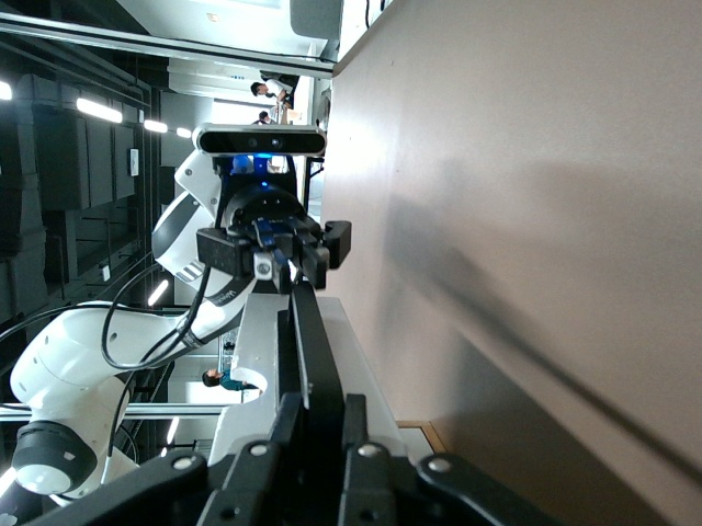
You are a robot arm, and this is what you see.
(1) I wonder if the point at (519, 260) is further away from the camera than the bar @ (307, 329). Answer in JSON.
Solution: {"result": true}
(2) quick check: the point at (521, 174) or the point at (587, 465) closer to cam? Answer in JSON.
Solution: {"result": "point at (587, 465)"}
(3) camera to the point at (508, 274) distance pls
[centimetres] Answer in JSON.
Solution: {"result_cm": 30.9}
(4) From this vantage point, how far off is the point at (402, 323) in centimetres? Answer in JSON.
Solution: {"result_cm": 54.1}
